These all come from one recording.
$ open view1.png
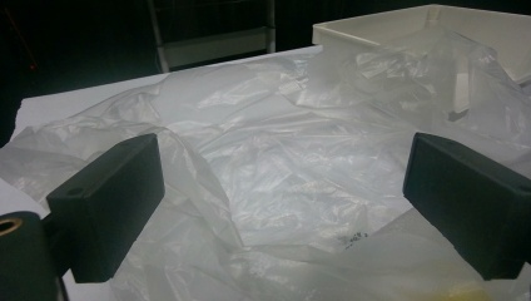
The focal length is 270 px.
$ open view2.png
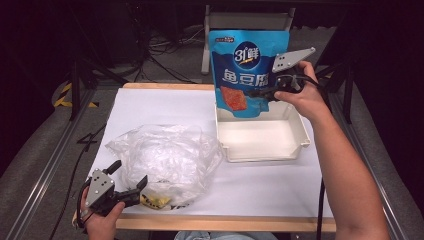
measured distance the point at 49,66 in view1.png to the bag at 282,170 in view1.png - 1.96 meters
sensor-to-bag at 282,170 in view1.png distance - 0.26 meters
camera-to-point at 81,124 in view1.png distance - 0.14 meters
